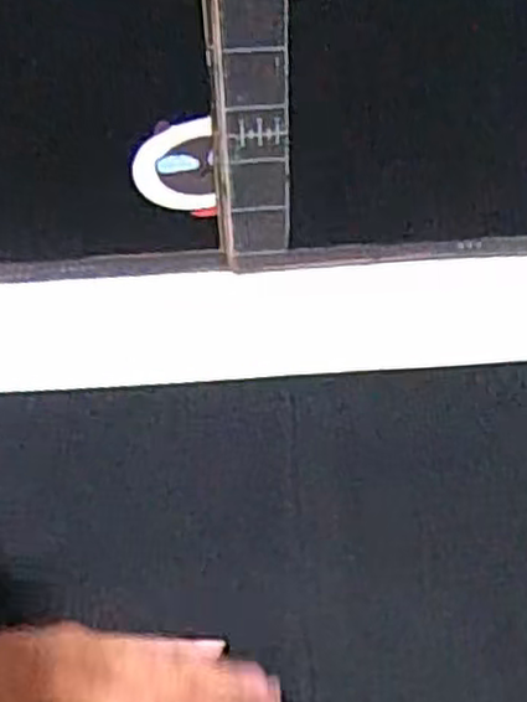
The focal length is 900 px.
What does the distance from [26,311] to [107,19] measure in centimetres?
56.9

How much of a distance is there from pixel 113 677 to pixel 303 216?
120.0 cm

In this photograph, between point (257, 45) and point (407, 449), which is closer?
point (407, 449)

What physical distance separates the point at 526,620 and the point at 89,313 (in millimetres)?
1269

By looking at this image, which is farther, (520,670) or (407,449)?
(407,449)

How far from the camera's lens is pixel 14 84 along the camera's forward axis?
1483 millimetres

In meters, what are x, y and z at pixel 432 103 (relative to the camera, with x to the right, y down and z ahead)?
(0.279, -0.412, 1.443)

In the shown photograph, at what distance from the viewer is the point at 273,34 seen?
1295mm

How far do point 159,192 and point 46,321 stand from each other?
1.131ft

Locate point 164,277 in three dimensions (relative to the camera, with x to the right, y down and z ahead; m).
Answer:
(-0.180, -0.140, 1.655)

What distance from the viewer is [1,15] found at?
1.408m

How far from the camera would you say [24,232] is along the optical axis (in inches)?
62.98

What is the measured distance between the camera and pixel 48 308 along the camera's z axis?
5.483 ft

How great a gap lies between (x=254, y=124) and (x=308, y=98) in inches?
3.77

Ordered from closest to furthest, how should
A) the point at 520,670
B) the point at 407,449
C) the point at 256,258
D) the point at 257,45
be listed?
the point at 520,670, the point at 407,449, the point at 257,45, the point at 256,258

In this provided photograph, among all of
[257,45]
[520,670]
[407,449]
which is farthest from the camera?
[257,45]

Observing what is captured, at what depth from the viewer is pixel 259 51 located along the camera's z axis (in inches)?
52.13

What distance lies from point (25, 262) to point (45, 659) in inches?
48.98

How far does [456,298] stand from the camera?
1.713m

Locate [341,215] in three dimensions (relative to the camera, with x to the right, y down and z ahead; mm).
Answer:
(141, -248, 1597)

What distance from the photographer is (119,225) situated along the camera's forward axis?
157.7 centimetres

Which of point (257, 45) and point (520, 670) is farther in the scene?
point (257, 45)

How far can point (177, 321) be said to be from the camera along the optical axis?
5.614 feet
